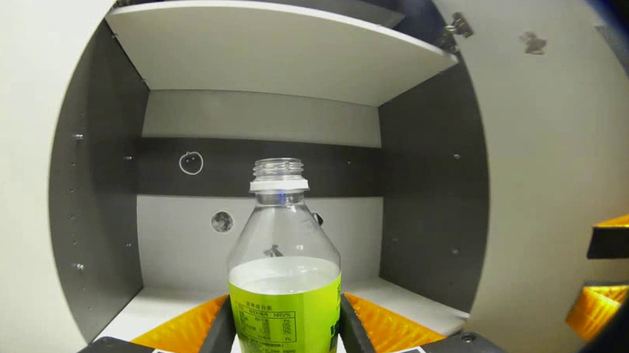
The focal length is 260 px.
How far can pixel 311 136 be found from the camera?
48.7 cm

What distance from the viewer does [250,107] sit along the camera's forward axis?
45.0cm

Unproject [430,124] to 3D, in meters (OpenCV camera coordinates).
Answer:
(0.205, -0.102, 0.398)

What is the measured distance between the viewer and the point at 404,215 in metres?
0.463

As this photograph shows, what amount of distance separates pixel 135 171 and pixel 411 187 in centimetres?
50.2

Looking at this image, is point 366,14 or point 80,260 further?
point 366,14

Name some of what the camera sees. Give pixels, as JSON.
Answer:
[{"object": "clear bottle", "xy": [283, 238]}]

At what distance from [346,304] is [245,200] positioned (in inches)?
13.25

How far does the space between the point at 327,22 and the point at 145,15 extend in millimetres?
226

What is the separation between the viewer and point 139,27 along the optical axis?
20.4cm

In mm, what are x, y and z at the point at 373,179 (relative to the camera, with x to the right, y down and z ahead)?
(127, 6, 524)

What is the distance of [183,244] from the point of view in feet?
1.270

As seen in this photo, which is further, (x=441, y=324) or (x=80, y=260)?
(x=441, y=324)

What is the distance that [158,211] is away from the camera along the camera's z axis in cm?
37.5

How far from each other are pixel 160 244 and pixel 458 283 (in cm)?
50.6

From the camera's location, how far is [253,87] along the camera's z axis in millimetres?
438

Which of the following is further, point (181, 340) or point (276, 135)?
point (276, 135)

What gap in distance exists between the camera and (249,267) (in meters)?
0.108
